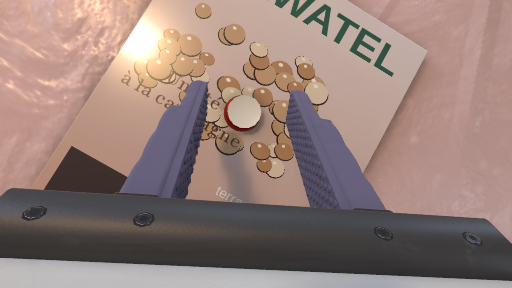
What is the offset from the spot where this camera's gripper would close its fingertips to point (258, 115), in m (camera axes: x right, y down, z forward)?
(0.007, 0.004, 0.048)

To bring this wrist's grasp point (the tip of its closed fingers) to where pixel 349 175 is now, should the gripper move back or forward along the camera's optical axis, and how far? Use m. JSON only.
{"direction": "back", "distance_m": 0.088}

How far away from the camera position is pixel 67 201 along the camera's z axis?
73mm

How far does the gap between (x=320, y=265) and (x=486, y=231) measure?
0.166 feet

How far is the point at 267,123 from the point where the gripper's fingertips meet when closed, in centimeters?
6.1

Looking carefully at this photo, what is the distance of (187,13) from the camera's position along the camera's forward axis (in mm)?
263

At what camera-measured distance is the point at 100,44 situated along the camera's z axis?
0.263 meters

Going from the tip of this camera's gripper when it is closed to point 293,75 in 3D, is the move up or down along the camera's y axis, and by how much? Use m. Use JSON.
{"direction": "up", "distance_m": 0.032}

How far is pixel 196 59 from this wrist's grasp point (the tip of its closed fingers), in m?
0.084

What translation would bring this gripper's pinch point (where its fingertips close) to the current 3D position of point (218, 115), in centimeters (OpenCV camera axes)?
(-2.7, 0.4, 5.5)

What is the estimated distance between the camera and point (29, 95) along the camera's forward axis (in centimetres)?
25.6

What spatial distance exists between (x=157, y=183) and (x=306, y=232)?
0.052 meters

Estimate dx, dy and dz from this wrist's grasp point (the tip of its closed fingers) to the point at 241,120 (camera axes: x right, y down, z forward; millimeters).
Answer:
(-7, 9, 47)

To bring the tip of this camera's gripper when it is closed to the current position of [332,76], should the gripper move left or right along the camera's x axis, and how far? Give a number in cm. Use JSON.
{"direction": "right", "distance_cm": 7.4}

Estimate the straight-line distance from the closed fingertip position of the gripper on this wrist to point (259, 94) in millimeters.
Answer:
61

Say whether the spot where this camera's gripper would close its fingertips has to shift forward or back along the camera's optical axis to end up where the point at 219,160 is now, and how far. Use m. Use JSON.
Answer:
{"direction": "forward", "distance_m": 0.053}

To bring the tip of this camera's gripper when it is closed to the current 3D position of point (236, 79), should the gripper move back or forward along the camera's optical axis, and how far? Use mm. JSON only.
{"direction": "forward", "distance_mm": 58}

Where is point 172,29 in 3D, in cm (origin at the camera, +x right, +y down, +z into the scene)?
(-7.2, -9.8, 26.1)

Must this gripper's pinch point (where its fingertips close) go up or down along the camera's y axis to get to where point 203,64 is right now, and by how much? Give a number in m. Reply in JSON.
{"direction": "up", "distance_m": 0.040}

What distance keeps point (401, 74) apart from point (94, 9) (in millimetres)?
279
